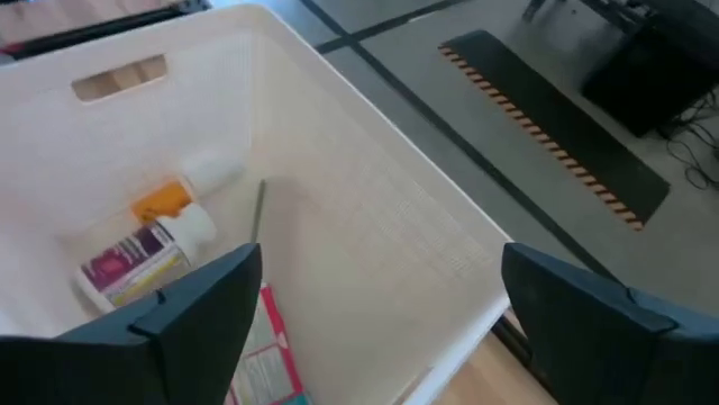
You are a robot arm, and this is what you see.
If this photo were turned upside down, which would then appear higher in it: the packet at pixel (264, 360) or the orange-capped bottle at pixel (166, 200)?
Answer:
The packet
If the packet at pixel (264, 360) drifted to the right in the image and the purple-labelled bottle at pixel (136, 261) didn't move, would the two get closer horizontally?
Answer:
No
Should a hand pushing the packet at pixel (264, 360) toward the gripper rest on its left side, camera's view?
Answer:
Yes
Would you need to subtract from the purple-labelled bottle at pixel (136, 261)'s x-coordinate to reach the centre's x?
Answer:
No
